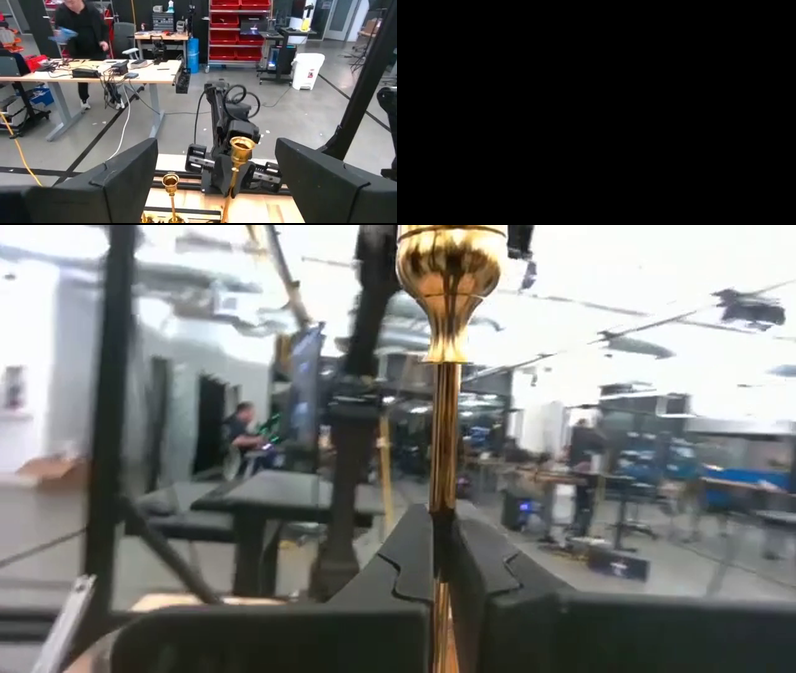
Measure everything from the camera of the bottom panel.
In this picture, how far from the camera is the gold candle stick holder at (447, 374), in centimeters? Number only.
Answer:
9.0
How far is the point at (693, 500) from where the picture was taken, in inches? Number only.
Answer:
204.2
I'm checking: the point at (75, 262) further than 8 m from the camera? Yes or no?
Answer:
no
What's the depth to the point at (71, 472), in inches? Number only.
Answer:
188.3
